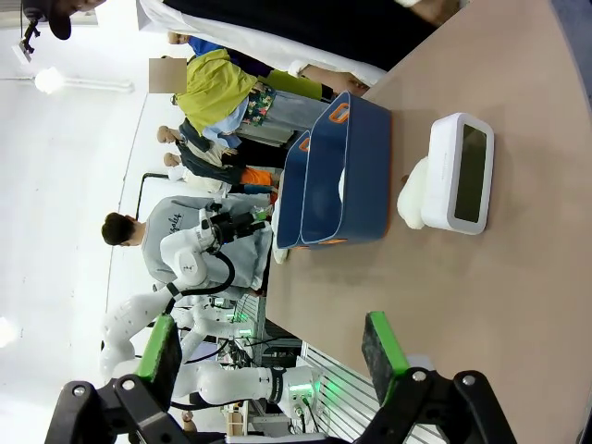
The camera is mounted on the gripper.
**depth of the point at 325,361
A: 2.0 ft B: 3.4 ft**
B

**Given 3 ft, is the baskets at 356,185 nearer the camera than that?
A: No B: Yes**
B

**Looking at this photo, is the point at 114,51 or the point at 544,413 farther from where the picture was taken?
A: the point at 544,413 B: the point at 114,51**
B

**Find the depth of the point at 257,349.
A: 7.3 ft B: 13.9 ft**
A

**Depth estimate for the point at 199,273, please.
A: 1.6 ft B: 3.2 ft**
B

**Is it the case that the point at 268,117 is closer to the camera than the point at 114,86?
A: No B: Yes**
B

